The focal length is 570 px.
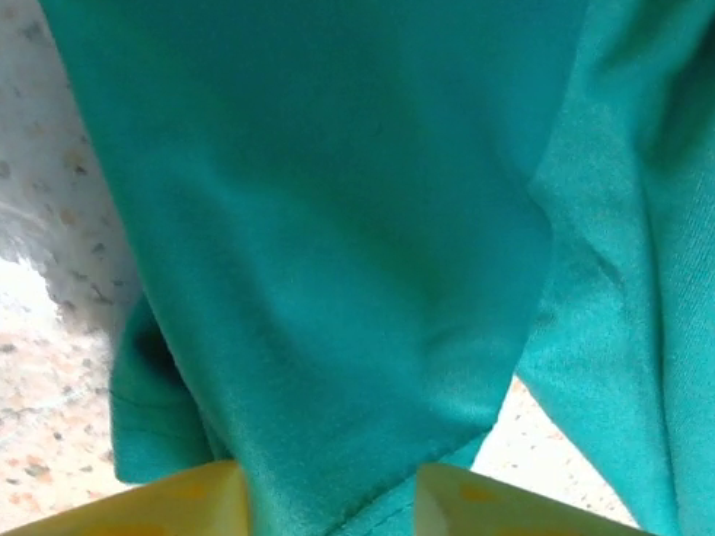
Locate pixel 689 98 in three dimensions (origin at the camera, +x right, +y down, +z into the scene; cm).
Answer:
(6.2, -3.2, 11.0)

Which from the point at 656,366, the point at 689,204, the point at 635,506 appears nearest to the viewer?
the point at 689,204

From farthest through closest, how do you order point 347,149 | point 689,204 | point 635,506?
point 635,506
point 689,204
point 347,149

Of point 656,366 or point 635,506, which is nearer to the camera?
point 656,366

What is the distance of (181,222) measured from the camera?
0.08m

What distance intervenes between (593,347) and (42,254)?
120 mm

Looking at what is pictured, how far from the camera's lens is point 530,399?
151 mm

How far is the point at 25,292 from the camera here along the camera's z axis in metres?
0.09

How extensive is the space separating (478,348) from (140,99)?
3.02 inches

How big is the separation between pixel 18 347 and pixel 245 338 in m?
0.04

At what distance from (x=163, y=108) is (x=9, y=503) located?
0.09 meters

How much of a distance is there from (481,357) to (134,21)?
85mm

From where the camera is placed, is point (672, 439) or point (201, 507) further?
point (672, 439)

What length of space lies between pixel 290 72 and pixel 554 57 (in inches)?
1.83

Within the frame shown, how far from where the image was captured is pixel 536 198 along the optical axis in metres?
0.11

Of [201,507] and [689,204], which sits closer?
[201,507]

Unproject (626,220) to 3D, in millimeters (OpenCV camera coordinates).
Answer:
(57, -10, 123)

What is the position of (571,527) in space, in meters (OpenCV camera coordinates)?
(0.026, 0.032, 0.069)

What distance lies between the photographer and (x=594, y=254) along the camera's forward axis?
126 millimetres

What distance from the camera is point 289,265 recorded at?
9.2 cm

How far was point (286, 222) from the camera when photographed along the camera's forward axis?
3.57 inches

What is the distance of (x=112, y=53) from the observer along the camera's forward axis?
73 mm

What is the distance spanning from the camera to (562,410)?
15.1 centimetres
